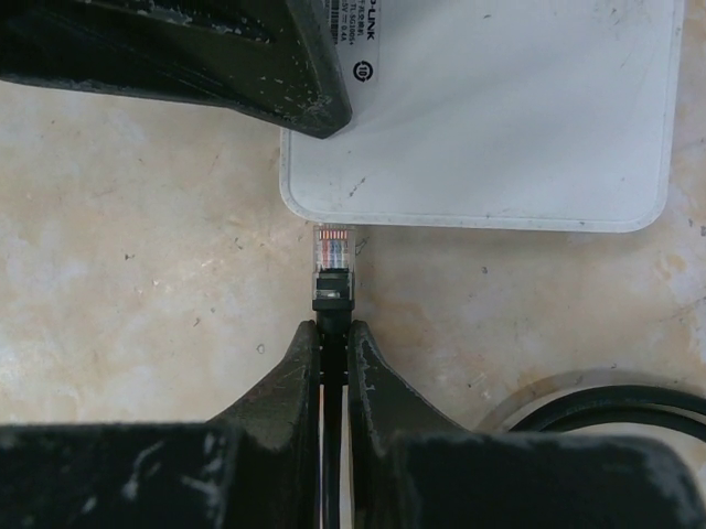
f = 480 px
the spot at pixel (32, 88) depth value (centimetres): 15.1
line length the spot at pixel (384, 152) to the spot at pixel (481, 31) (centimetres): 4.0
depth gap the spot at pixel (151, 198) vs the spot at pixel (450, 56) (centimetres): 2.9
